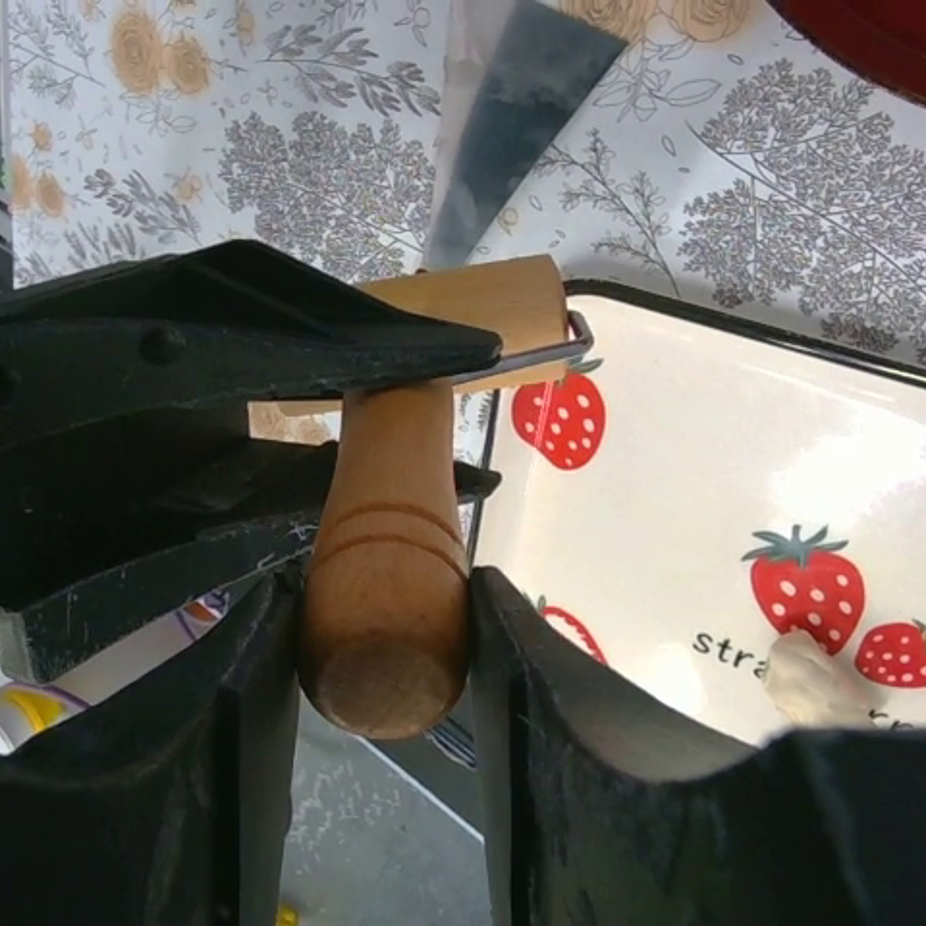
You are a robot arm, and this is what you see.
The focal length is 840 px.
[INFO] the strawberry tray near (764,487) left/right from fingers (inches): 6.4 to the right
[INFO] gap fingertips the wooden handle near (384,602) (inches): 0.8
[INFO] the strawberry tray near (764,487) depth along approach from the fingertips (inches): 5.6
